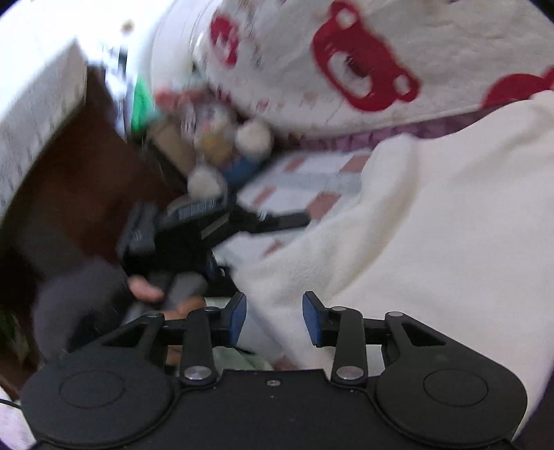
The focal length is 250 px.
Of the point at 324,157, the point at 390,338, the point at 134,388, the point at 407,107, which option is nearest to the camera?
the point at 134,388

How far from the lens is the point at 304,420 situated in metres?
0.041

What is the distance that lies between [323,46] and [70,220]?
771mm

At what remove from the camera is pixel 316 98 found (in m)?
0.557

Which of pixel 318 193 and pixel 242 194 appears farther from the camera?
pixel 242 194

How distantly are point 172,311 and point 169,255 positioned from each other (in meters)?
0.054

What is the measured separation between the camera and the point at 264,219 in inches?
8.37

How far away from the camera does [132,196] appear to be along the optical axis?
644 millimetres

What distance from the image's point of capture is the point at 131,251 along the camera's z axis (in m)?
0.224

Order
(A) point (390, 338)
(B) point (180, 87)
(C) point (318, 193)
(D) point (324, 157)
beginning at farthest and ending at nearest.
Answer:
(B) point (180, 87) → (D) point (324, 157) → (C) point (318, 193) → (A) point (390, 338)

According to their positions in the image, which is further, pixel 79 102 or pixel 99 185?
pixel 99 185

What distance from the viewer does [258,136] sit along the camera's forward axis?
737 mm

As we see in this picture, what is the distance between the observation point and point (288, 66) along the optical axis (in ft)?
1.736

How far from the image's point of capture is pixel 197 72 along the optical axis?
0.837 meters

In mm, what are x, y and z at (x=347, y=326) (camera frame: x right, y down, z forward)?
(25, 30, 80)

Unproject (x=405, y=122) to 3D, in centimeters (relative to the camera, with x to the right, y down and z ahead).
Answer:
(25.8, -22.6, 41.6)

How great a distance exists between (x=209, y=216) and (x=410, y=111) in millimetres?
428

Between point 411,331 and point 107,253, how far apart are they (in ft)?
2.514

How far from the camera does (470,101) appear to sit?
276 mm

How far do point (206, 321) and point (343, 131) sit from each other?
0.571m

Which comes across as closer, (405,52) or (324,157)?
(405,52)

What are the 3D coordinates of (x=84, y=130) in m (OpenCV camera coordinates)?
(-0.524, -0.296, 0.514)

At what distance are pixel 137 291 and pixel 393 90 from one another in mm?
518
